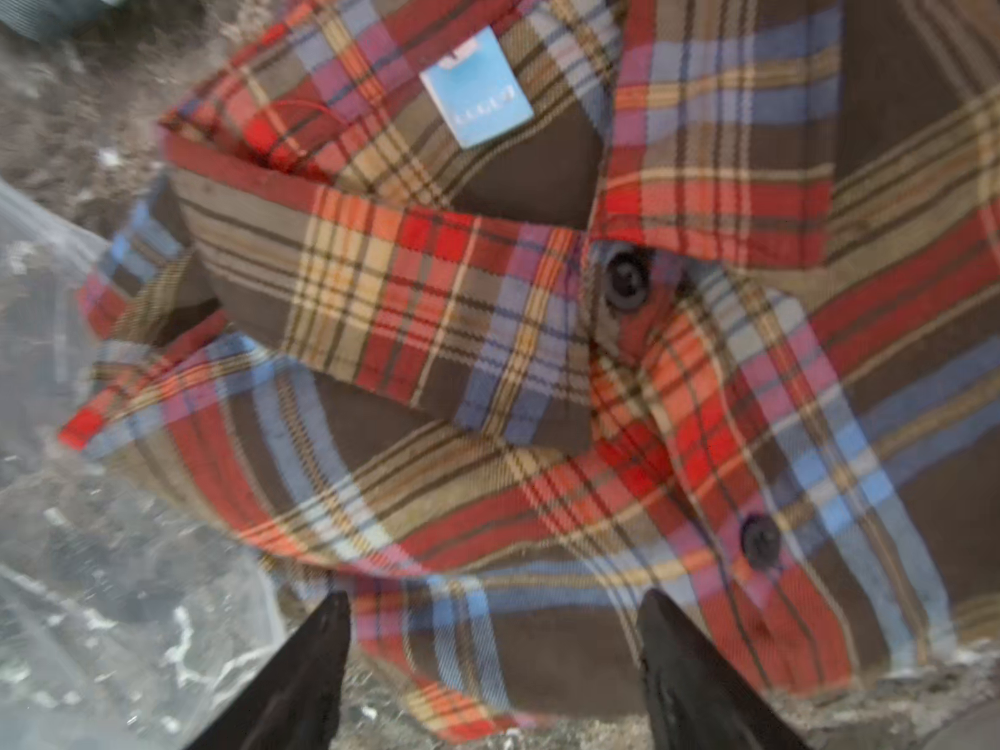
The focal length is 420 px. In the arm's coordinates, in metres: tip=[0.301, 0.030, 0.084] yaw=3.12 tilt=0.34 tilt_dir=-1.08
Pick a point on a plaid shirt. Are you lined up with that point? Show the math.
Plaid shirt: at (490, 449)
Where the gripper would land: (510, 547)
Error right in the image ~ -0.006 m
Error up in the image ~ 0.029 m
Image right, in the arm's axes = (cos(yaw), sin(yaw)) = (cos(3.12), sin(3.12)) = (-1.000, 0.022)
Image up, in the arm's axes = (-sin(yaw), cos(yaw)) = (-0.022, -1.000)
Move = error right * image right + error up * image up = -0.006 * (-1.000, 0.022) + 0.029 * (-0.022, -1.000) = (0.005, -0.029) m
Target = tip + move = (0.301, 0.030) + (0.005, -0.029) = (0.306, 0.001) m
Distance to move = sqrt(0.005**2 + (-0.029)**2) = 0.029 m
Lined up (within 0.02 m)? 0.029 >= 0.02, so no
